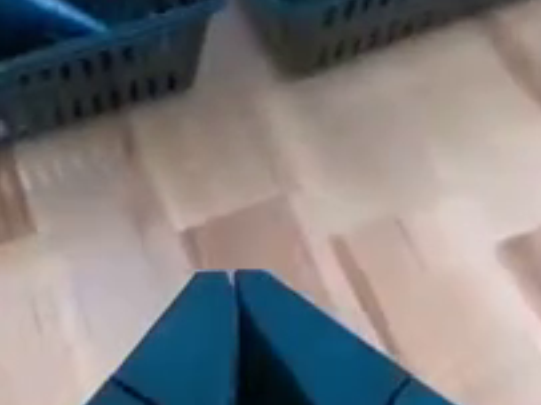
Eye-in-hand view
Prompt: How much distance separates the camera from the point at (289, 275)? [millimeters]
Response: About 277 mm from the camera.

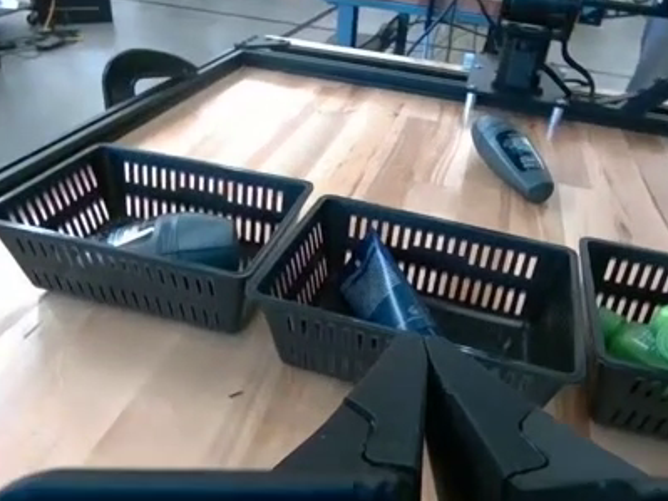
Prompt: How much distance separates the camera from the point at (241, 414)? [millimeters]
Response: About 266 mm from the camera.

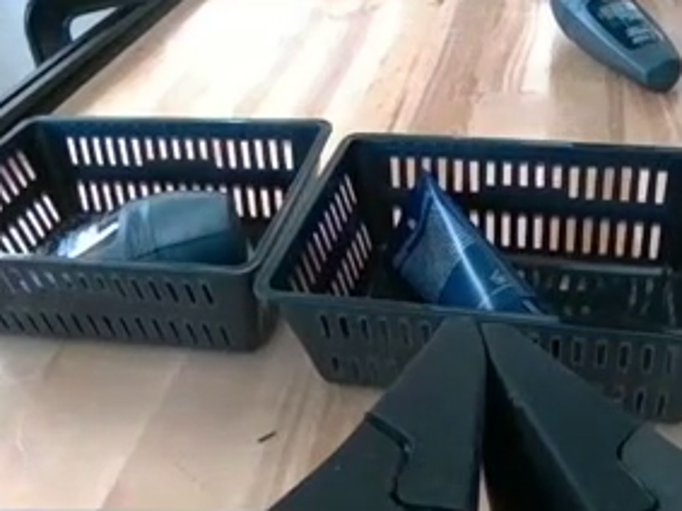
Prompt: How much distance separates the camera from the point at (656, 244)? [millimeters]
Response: About 320 mm from the camera.

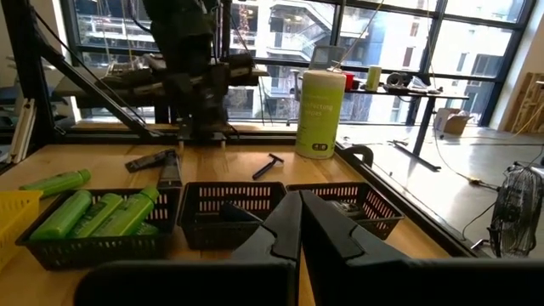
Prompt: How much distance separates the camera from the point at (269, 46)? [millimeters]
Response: About 3482 mm from the camera.

